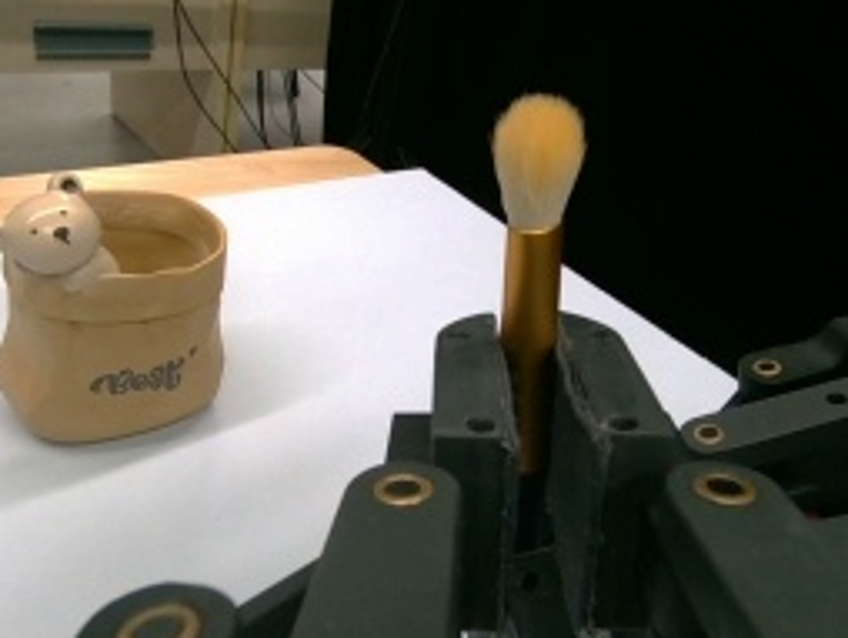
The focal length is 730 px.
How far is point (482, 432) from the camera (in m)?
0.079
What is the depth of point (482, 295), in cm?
44.3
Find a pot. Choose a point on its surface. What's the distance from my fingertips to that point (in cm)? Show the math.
Where the fingertips would meet: at (509, 382), depth ≈ 11.4 cm
Pot: at (108, 335), depth ≈ 25.5 cm
Ahead = object depth - fingertip depth = 25.5 - 11.4 = 14.1 cm
Right of the fingertips ≈ -12.9 cm
Down from the fingertips ≈ -0.7 cm
Total distance = √(ahead² + right² + down²) = √(14.1² + (-12.9)² + (-0.7)²) = 19.1 cm
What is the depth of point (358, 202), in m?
0.510
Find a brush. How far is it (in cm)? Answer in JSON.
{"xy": [532, 292], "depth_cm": 9.5}
